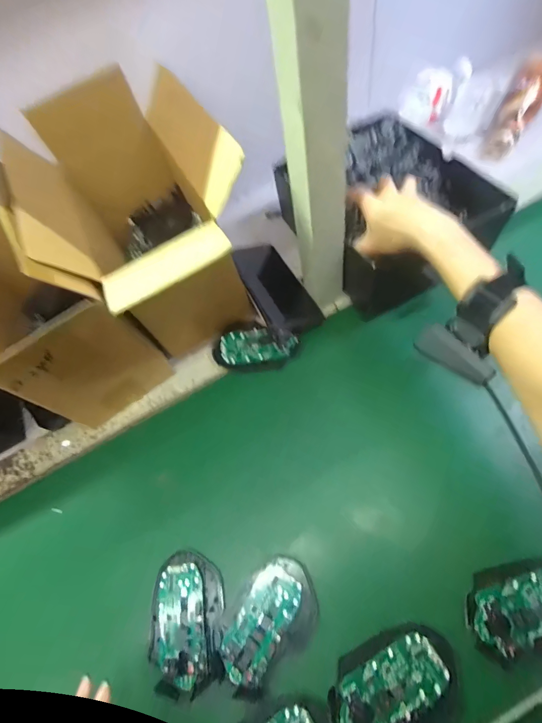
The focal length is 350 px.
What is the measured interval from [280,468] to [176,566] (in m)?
0.22

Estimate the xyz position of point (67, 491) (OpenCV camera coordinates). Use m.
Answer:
(-0.275, 0.175, 0.476)

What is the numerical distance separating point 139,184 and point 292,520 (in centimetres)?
54.9

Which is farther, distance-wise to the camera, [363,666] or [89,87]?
[89,87]

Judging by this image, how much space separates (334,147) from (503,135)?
0.45 m

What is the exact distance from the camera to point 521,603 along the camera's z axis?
0.32 metres

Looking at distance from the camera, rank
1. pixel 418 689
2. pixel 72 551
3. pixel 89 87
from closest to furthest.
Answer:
pixel 418 689 → pixel 89 87 → pixel 72 551

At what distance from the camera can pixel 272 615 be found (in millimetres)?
343

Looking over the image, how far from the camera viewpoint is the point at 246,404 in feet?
1.86

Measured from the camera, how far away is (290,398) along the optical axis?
22.26 inches

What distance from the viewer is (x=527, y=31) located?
65.1cm

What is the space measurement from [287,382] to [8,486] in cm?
40.8

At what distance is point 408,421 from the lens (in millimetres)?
485

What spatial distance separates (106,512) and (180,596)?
0.635ft

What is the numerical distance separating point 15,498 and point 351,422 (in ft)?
1.54

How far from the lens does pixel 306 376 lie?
0.56 m

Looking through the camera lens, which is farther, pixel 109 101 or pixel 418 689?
pixel 109 101

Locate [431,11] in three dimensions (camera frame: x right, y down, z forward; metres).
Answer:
(0.266, -0.579, 0.584)

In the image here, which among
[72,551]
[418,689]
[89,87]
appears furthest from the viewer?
[72,551]

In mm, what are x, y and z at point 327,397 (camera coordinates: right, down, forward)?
(89, 55, 551)

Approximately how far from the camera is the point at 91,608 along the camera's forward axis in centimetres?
47.4

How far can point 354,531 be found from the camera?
1.624 feet

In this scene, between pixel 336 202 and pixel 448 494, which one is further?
pixel 448 494
